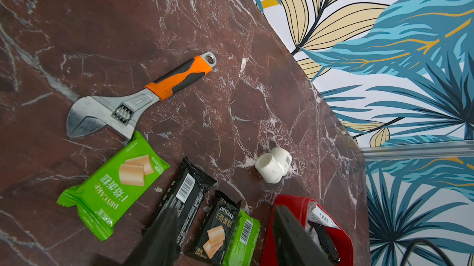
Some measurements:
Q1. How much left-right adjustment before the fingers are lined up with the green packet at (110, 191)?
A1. I'd say 0.104 meters to the left.

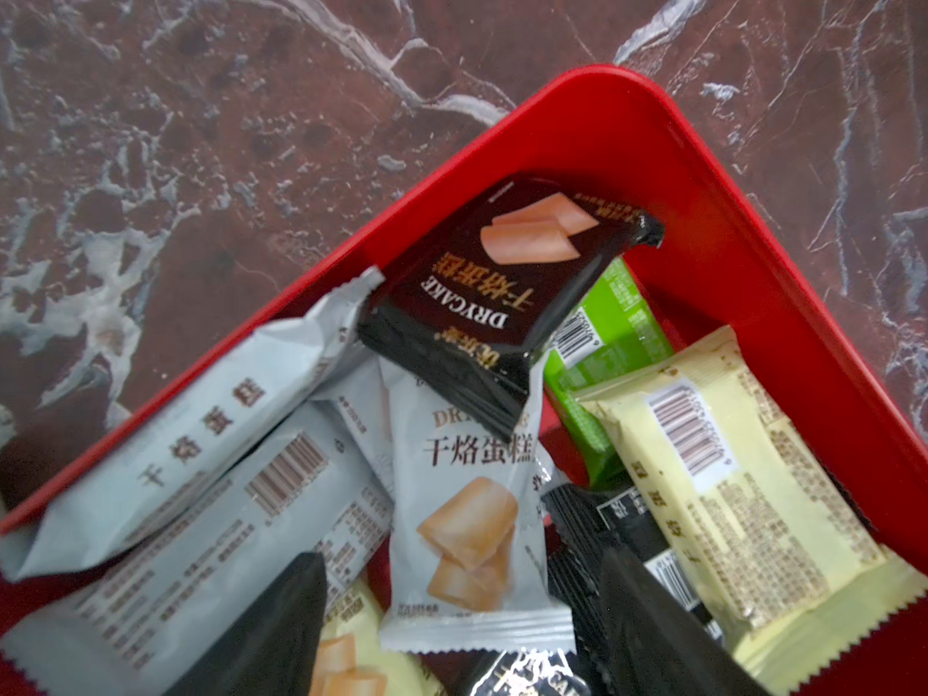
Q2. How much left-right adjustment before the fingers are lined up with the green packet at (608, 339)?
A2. I'd say 0.048 meters to the right.

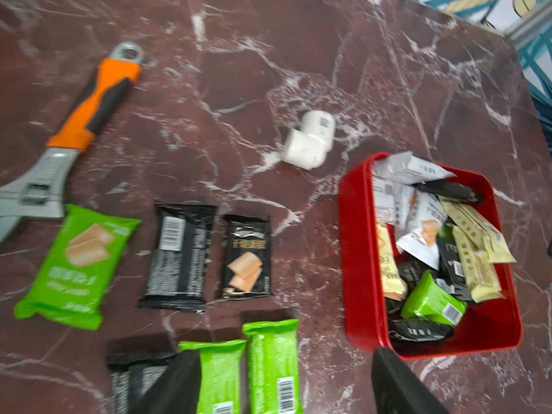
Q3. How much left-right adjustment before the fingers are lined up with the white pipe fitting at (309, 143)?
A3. I'd say 0.025 meters to the right.

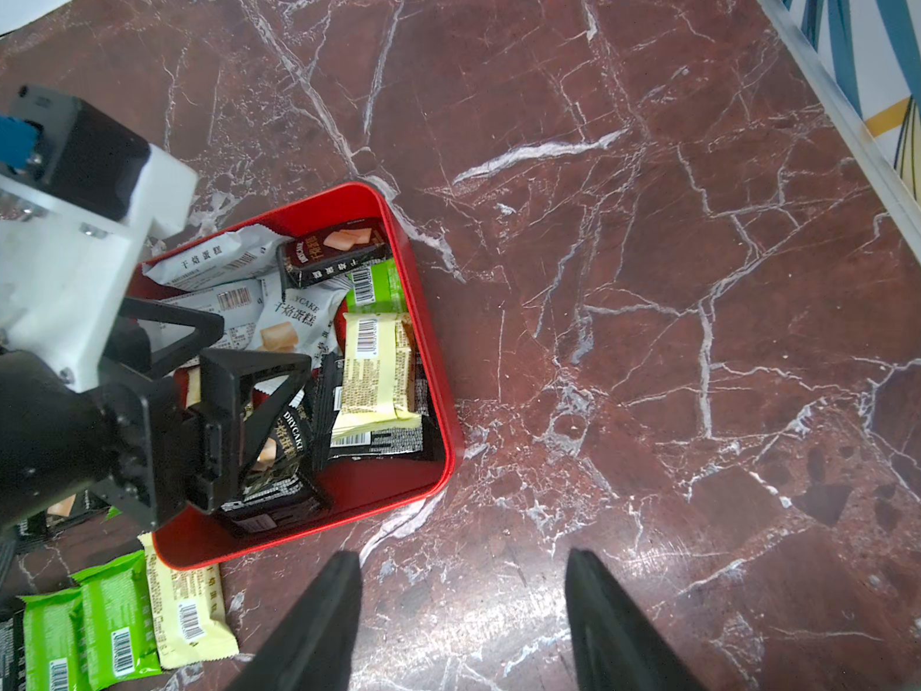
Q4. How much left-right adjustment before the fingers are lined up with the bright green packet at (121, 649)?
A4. I'd say 0.237 meters to the left.

